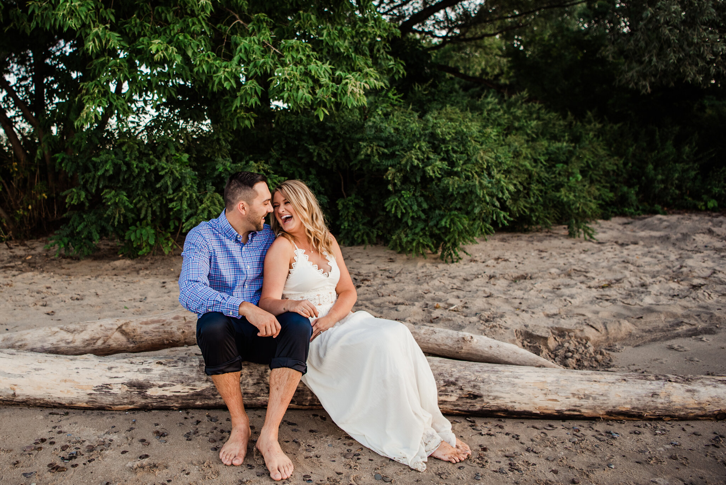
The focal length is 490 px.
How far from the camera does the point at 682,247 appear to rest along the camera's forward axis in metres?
7.44

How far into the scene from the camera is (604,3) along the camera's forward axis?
10.2 m

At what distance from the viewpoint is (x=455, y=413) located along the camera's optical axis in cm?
304

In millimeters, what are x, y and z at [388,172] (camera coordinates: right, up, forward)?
(340, 927, 6445)

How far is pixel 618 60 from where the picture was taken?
12219mm

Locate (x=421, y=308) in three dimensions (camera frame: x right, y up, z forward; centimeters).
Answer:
(60, -68, 497)

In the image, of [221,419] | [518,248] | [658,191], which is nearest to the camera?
[221,419]

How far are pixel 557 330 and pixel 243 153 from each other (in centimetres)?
460

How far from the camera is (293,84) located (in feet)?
16.5

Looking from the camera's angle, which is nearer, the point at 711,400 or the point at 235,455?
the point at 235,455

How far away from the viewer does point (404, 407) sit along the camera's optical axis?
2.61 metres

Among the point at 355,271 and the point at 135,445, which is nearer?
the point at 135,445

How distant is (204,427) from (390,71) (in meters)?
6.20

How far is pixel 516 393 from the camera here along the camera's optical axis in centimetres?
298

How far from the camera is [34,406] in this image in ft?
9.48

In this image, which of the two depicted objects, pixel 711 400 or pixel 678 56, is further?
pixel 678 56

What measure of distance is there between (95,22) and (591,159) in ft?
27.6

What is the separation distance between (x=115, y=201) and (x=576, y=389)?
5.54 metres

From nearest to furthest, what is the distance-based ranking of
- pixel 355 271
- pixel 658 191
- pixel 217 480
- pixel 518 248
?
pixel 217 480, pixel 355 271, pixel 518 248, pixel 658 191

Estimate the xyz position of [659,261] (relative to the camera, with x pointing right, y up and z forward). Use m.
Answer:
(4.06, -0.26, 6.66)

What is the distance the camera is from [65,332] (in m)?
3.56

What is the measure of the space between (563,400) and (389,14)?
10710mm

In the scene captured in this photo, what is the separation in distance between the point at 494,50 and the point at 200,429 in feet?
43.9
